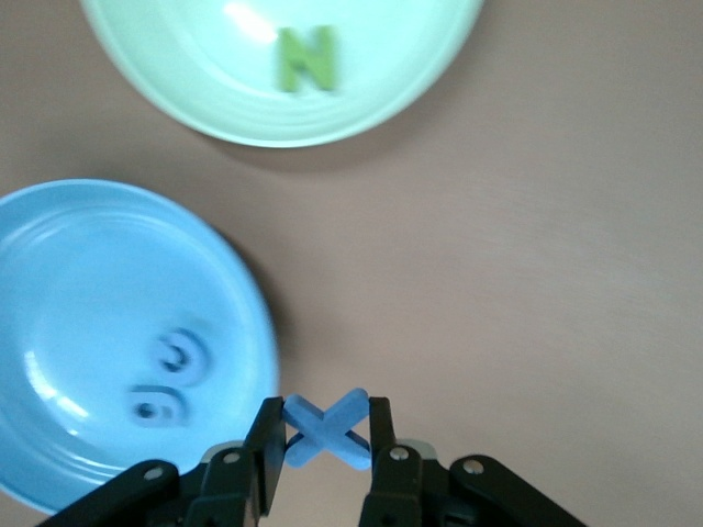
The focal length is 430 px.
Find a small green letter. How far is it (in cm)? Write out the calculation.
Location: (297, 57)
Opposite edges: (279, 60), (334, 58)
Size in the image = √((334 − 279)² + (60 − 58)²) = 55 px
Actual size ≈ 3.0 cm
Distance from the camera = focal length × actual size / size in the image = 430 × 3.0 / 55 = 23.5 cm
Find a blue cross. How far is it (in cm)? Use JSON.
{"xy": [323, 430], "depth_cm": 14.4}
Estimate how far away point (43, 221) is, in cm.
24.2
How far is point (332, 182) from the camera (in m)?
0.25
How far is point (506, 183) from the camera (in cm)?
24.4
